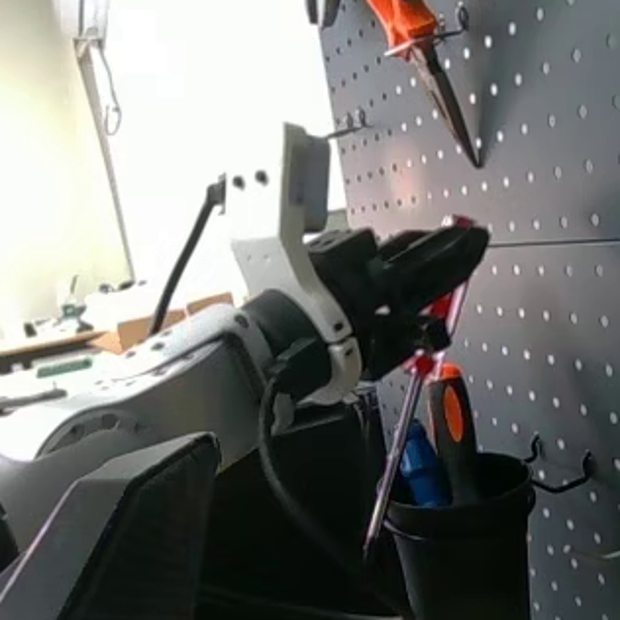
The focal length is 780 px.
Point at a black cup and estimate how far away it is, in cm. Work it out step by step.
Pixel: (465, 554)
Edges: (411, 595), (527, 566)
Span in pixels = √((527 - 411)² + (595 - 566)²) = 120 px
Physical span ≈ 6.0 cm
Distance = focal length × physical span / span in pixels = 780 × 6.0 / 120 = 39.0 cm
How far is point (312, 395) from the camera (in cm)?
32.8
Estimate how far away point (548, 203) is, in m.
0.373
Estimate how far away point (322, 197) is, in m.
0.323
